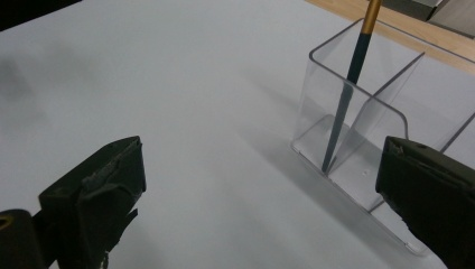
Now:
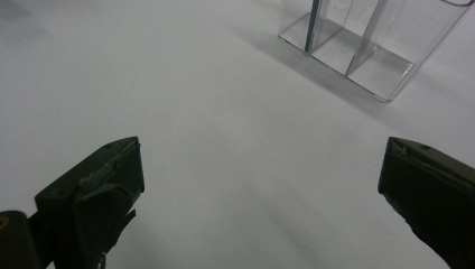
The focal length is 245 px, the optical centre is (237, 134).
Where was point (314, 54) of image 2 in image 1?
[332, 175]
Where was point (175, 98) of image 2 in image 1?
[169, 224]
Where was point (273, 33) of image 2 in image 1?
[288, 140]
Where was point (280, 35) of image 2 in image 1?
[295, 143]
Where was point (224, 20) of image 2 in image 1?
[232, 117]
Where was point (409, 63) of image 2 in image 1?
hidden
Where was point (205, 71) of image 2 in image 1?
[206, 188]
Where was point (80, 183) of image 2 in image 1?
on the gripper
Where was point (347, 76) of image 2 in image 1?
[371, 213]
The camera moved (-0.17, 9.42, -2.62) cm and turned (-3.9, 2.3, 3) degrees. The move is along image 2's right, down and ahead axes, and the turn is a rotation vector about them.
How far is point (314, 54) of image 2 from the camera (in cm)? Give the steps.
Match in image 1: (332, 175)
Lens distortion: small
Without the rotation = (332, 175) rotated by (3.9, -2.3, -3) degrees = (322, 153)
Disparity in y = 153 - 54 = 99 px
Pixels from centre = 153 - 134 = 19 px
Depth = (focal length * move down - pixels from centre * move ahead) / disparity = (245 * 9.42 - 19 * (-2.62)) / 99 = (2307.9 - (-49.78)) / 99 = 2357.68 / 99 = 23.8 cm
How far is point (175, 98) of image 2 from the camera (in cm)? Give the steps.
Match in image 1: (169, 224)
Lens distortion: small
Without the rotation = (169, 224) rotated by (3.9, -2.3, -3) degrees = (164, 210)
Disparity in y = 210 - 98 = 112 px
Pixels from centre = 210 - 134 = 76 px
Depth = (focal length * move down - pixels from centre * move ahead) / disparity = (245 * 9.42 - 76 * (-2.62)) / 112 = (2307.9 - (-199.12)) / 112 = 2507.02 / 112 = 22.4 cm
